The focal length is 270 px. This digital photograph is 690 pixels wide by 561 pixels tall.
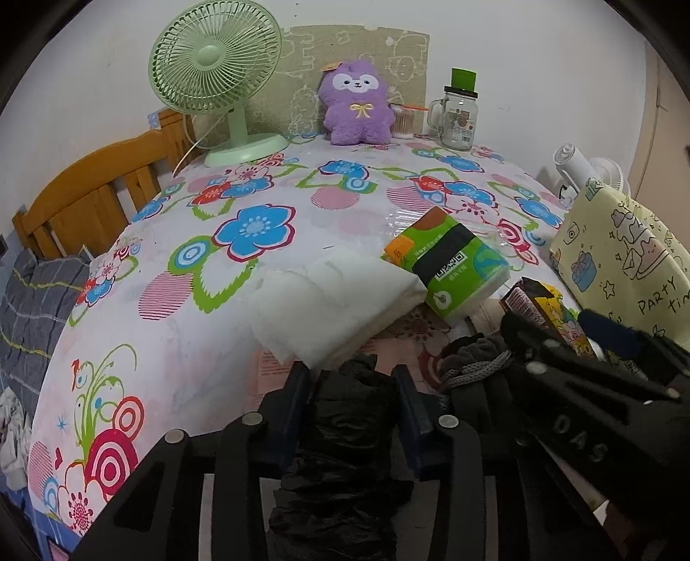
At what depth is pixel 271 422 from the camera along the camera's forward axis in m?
0.075

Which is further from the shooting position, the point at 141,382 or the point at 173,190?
the point at 173,190

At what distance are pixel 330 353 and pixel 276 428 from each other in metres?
0.051

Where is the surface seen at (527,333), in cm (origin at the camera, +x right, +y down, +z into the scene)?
(8.4, 1.5, 10.3)

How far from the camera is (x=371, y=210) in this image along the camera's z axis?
10.12 inches

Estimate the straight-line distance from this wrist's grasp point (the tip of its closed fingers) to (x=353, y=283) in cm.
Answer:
4.7

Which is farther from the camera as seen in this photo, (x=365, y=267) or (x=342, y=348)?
(x=365, y=267)

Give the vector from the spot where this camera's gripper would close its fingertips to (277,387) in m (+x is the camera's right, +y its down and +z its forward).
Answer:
(-0.038, 0.011, 0.004)

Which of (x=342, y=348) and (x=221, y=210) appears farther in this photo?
(x=221, y=210)

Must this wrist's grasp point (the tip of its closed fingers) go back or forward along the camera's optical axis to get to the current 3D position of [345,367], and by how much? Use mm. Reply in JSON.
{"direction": "back", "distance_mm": 20}

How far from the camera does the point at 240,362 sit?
0.472ft

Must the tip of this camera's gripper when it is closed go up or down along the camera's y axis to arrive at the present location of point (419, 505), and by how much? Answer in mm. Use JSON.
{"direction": "down", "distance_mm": 58}

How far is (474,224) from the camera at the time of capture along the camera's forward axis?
0.245m

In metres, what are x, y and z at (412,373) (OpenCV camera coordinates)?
(0.035, 0.039, 0.139)

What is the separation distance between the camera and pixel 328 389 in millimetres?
99

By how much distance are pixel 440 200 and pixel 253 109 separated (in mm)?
492

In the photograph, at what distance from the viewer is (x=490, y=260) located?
138 mm

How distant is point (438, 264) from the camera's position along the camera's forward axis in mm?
156

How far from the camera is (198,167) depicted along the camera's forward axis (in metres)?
0.416

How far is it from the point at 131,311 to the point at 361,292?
0.629ft

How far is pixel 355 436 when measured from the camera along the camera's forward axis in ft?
0.272

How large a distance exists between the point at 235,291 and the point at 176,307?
0.168 feet

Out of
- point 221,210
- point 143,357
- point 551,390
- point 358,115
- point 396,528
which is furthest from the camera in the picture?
point 358,115

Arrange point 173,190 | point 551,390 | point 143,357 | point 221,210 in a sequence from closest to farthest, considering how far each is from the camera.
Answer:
point 551,390
point 143,357
point 221,210
point 173,190

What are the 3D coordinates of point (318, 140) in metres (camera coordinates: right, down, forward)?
(-0.060, -0.331, 0.472)

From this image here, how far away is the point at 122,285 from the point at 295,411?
0.774 feet

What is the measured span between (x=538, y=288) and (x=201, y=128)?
2.288 feet
